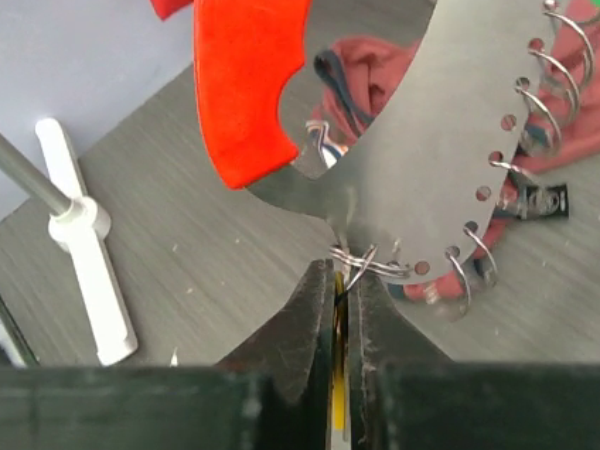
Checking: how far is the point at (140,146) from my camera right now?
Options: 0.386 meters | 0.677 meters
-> 0.677 meters
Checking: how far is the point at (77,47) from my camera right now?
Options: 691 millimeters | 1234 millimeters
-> 691 millimeters
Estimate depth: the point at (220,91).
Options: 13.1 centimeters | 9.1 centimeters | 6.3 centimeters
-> 13.1 centimeters
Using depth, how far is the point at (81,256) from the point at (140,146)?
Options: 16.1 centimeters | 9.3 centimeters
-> 16.1 centimeters
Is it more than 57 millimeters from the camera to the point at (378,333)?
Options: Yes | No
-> Yes
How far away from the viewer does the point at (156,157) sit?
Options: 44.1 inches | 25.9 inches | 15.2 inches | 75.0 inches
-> 25.9 inches
